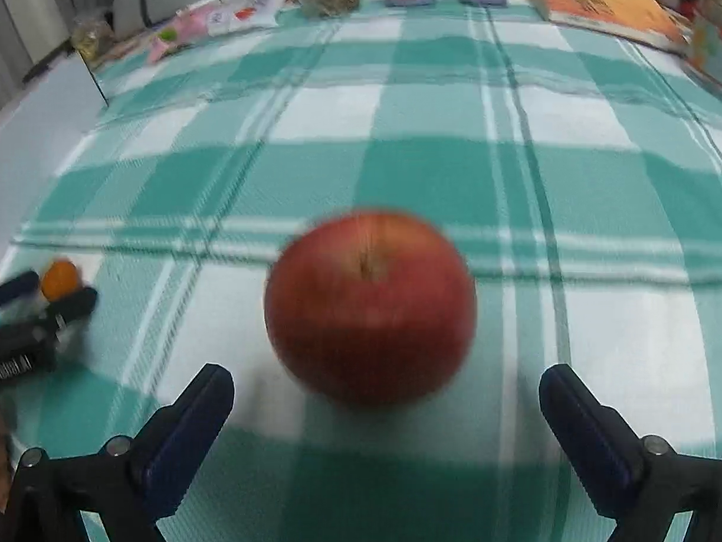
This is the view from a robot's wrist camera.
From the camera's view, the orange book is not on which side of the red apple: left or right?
left
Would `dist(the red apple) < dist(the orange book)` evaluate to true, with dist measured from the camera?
yes
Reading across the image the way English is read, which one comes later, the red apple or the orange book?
the orange book
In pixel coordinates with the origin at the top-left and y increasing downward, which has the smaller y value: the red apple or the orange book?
the orange book
